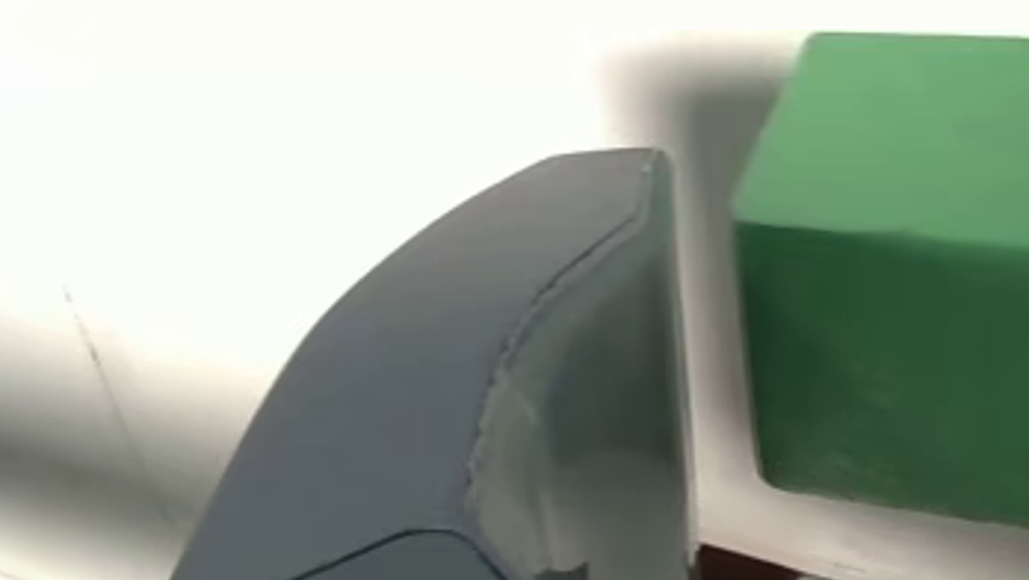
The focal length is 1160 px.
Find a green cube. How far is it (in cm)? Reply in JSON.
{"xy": [944, 214], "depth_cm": 10.5}
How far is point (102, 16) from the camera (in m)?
0.178
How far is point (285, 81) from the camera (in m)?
0.175
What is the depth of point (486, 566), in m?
0.073
